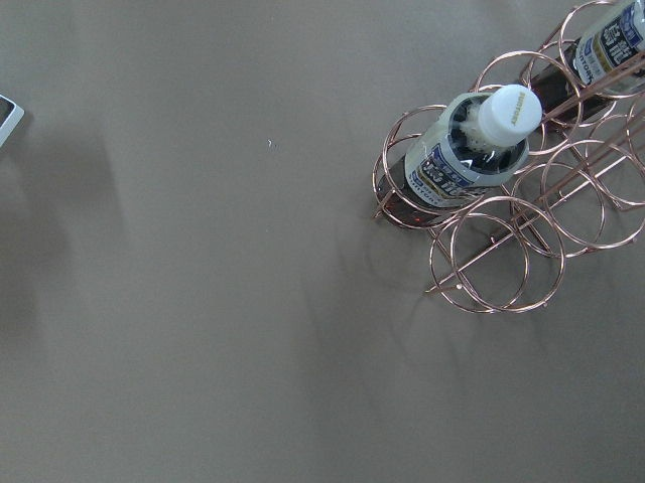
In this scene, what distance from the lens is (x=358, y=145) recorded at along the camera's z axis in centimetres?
47.6

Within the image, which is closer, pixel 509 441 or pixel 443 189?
pixel 443 189

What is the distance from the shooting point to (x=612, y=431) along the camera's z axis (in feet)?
1.453

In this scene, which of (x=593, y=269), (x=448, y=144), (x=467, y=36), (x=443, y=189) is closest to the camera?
(x=448, y=144)

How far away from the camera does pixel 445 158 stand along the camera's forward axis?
293 millimetres

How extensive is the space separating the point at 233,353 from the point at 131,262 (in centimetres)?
13.1

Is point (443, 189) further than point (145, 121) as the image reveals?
No

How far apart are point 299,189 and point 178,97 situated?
15.6cm

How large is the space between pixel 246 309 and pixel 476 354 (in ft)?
0.733

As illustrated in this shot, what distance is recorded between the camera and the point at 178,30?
48.7 cm

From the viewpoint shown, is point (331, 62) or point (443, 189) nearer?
point (443, 189)

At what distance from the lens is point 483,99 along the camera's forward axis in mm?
289

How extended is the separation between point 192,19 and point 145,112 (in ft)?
0.369

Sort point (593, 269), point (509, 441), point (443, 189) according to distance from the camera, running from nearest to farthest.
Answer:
point (443, 189) < point (509, 441) < point (593, 269)

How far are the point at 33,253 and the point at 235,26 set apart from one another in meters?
0.303

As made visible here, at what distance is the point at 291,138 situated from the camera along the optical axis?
474 mm

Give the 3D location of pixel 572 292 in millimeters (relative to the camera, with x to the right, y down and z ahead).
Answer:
(247, 48, 463)

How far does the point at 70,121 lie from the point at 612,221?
0.556 metres

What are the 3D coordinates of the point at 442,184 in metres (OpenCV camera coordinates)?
(0.081, -0.041, 0.319)

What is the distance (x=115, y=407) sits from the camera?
0.425 metres

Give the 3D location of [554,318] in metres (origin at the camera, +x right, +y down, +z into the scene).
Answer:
(0.226, 0.073, 0.458)

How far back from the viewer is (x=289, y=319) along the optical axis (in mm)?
445

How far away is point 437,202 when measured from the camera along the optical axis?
351mm
